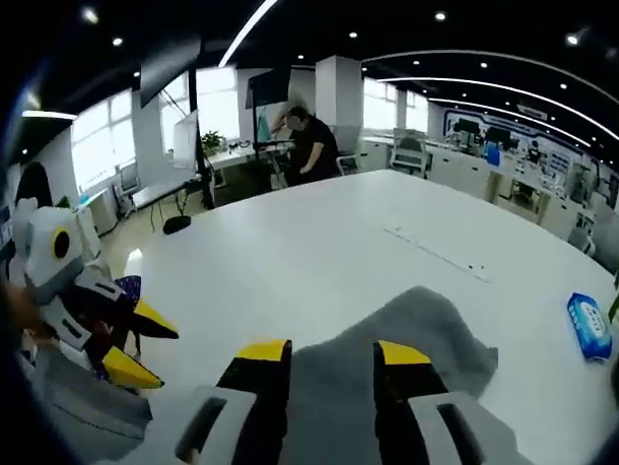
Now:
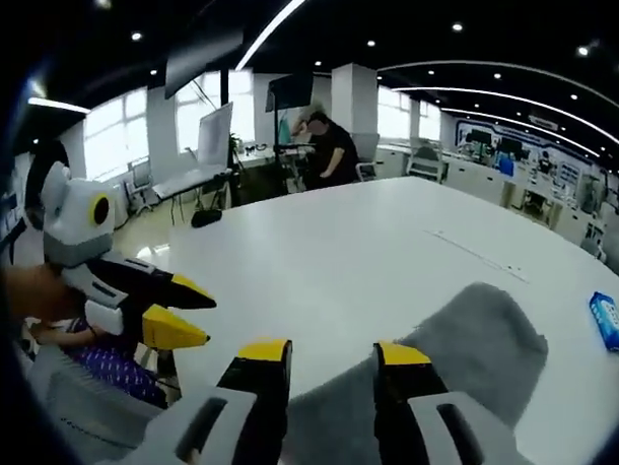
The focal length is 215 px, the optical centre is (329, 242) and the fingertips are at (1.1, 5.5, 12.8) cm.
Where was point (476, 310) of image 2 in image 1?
[411, 317]
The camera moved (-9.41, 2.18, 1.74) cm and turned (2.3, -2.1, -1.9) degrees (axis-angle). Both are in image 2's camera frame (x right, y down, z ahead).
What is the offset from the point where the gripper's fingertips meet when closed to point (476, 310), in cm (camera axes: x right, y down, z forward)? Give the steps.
In image 1: (411, 317)
Lens distortion: too large to triangulate
Depth by eye ≈ 26.1 cm
Right of the camera ≈ 22.5 cm
Down from the camera ≈ 10.4 cm
From the fingertips = (right, down, depth) − fingertips = (22.5, 10.4, 26.1) − (1.1, 5.5, 12.8) = (21.4, 4.9, 13.3) cm
Would the fingertips close on that exact spot? no
